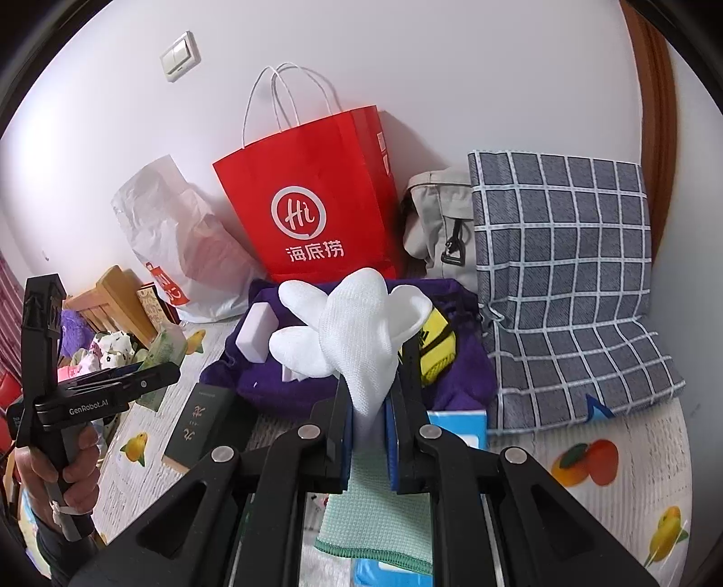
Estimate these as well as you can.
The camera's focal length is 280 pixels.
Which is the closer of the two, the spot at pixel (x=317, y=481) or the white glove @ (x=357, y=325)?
The spot at pixel (x=317, y=481)
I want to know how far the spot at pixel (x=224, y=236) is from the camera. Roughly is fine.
0.45 m
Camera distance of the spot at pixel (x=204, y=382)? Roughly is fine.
0.33 m
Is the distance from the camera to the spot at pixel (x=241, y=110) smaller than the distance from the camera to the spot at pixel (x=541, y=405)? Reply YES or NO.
NO
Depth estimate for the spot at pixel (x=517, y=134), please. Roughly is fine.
0.32 m
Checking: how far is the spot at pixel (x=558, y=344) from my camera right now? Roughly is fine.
0.27 m
